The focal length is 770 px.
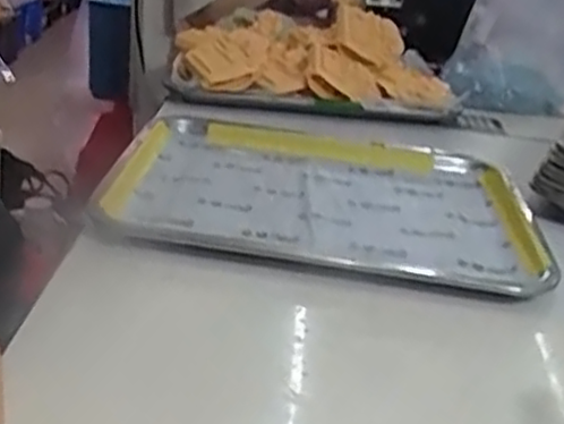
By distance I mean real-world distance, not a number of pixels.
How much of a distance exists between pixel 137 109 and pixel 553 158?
3.363ft

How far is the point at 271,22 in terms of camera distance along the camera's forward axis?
3.369 ft

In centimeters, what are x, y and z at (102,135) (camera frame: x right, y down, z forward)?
(-38.4, -16.4, 163.0)

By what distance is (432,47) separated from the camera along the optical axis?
117.3 cm

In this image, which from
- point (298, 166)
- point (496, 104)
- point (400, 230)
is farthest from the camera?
point (496, 104)

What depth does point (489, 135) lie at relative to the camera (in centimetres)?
94.9

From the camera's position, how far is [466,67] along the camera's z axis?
1.024 meters

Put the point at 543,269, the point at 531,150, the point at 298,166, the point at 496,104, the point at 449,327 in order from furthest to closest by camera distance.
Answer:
the point at 496,104 → the point at 531,150 → the point at 298,166 → the point at 543,269 → the point at 449,327

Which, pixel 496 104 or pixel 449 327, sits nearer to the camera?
pixel 449 327

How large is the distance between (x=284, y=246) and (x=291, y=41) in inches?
18.83

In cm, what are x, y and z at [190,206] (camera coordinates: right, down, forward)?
(-7.6, -0.4, 64.0)

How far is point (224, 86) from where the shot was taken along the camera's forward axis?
2.937 feet

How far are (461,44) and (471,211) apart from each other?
453 mm

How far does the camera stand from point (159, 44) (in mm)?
1333

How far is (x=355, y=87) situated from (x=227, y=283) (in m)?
0.455

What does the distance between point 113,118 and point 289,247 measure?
44.70 inches

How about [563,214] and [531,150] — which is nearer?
[563,214]

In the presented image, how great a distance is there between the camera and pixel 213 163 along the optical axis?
0.729m

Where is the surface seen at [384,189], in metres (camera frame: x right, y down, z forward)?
(0.097, -0.021, 0.737)

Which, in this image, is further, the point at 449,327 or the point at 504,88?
the point at 504,88

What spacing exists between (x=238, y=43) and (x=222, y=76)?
4.4cm

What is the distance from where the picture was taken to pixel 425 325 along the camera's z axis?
0.514 m

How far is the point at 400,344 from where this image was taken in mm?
488
